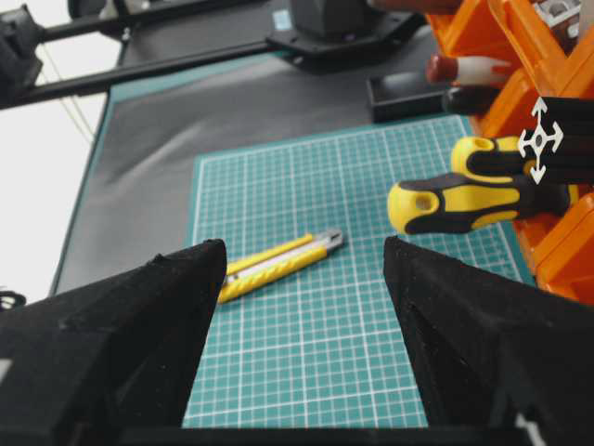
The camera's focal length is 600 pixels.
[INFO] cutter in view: Yes.
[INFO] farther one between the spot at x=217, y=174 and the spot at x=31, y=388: The spot at x=217, y=174.
